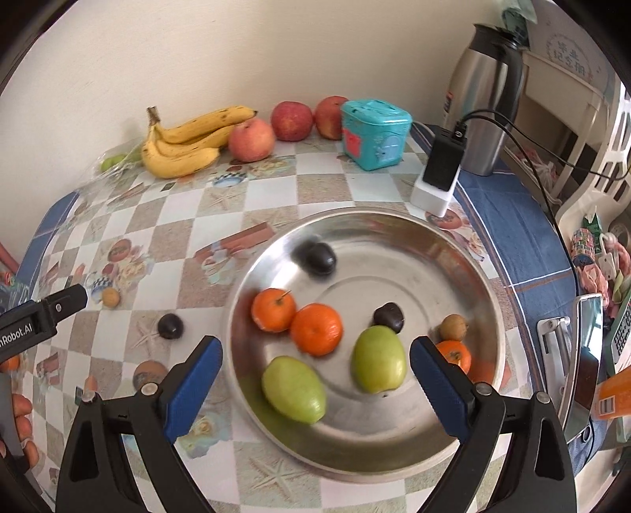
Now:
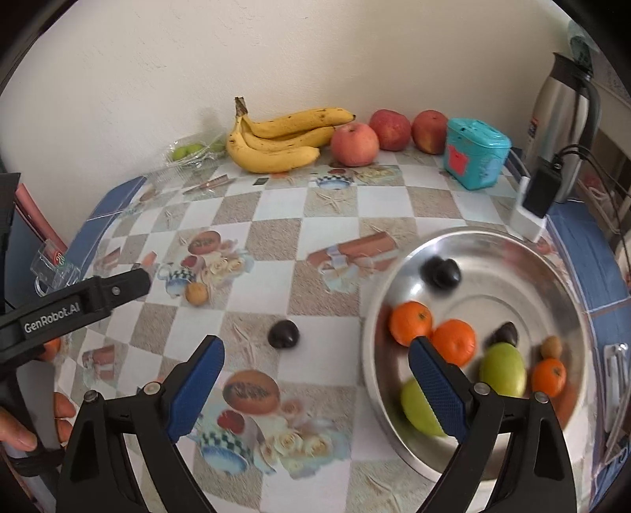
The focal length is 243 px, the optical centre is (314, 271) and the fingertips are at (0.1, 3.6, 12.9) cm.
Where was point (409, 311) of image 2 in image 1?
[265, 298]
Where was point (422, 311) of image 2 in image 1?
[280, 297]
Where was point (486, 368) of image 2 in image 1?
[355, 354]
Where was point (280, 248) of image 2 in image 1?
[174, 249]
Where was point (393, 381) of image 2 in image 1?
[257, 366]
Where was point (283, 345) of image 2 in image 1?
[171, 336]
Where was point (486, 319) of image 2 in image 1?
[368, 301]
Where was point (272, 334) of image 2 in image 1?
[159, 327]
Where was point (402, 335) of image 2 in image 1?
[262, 321]
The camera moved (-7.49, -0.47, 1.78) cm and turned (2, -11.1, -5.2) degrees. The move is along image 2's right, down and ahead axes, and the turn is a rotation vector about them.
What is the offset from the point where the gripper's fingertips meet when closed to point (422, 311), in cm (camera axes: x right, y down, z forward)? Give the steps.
In image 1: (280, 297)
Lens distortion: too large to triangulate
Estimated depth ≈ 17.0 cm
Right of the camera ≈ 8.2 cm
Down from the camera ≈ 3.0 cm
From the fingertips = (right, down, depth) - fingertips = (8.2, 3.0, 17.0) - (0.1, 3.6, 12.9) = (8.1, -0.6, 4.1) cm
Between the fingers? no
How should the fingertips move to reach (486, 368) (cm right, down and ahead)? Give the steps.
In image 1: (355, 354)
Lens distortion: too large to triangulate
Estimated depth ≈ 13.9 cm
Right of the camera ≈ 13.1 cm
Down from the camera ≈ 7.4 cm
From the fingertips = (right, down, depth) - fingertips = (13.1, 7.4, 13.9) - (0.1, 3.6, 12.9) = (13.0, 3.8, 1.0) cm
Between the fingers? no
